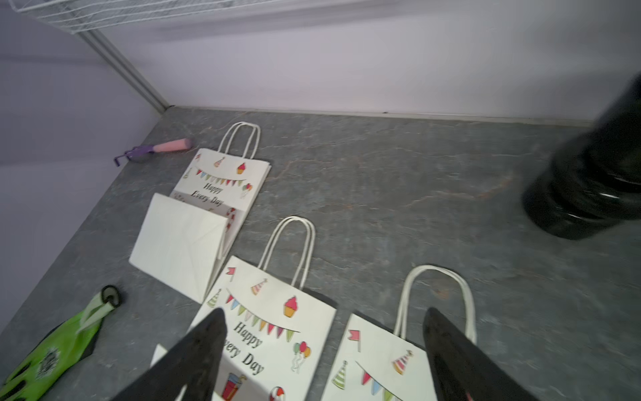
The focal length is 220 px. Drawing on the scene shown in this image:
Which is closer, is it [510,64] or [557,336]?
[557,336]

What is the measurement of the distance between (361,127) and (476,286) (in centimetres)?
33.4

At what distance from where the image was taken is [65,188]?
535 millimetres

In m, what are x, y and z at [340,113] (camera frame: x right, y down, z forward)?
(0.042, -0.176, 0.520)

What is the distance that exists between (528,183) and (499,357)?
9.46 inches

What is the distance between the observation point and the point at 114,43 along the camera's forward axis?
580mm

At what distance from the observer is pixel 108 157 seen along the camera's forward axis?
60.1 cm

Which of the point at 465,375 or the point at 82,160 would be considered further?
the point at 82,160

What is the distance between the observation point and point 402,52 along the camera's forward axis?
1.210 ft

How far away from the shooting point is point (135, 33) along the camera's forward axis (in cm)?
53.4

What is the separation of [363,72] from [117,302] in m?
0.60

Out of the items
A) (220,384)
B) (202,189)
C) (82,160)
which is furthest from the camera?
(82,160)

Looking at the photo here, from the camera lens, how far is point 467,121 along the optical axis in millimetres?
426

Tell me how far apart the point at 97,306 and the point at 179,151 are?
0.35m

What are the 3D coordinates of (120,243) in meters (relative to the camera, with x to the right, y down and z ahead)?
(-0.449, 0.100, 0.498)

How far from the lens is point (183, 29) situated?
48.0 centimetres

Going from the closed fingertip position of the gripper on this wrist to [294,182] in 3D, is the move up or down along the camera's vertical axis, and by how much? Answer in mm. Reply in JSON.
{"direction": "up", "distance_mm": 74}

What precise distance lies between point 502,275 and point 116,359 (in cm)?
61.5

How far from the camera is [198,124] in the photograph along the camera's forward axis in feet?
2.08

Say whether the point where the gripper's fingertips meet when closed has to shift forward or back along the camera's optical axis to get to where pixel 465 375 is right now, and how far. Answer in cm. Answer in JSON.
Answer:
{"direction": "back", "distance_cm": 3.2}

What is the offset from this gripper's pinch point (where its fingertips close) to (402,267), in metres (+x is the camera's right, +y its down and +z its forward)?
(0.121, 0.051, 0.243)

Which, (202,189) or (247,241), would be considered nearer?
(247,241)

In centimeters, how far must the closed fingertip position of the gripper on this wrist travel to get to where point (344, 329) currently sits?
25.8

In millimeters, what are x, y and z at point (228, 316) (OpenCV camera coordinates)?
(-153, 184, 365)

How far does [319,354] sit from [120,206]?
0.58 m

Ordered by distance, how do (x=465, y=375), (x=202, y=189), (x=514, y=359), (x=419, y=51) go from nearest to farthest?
(x=465, y=375) → (x=514, y=359) → (x=419, y=51) → (x=202, y=189)

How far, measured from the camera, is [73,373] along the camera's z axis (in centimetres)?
38.5
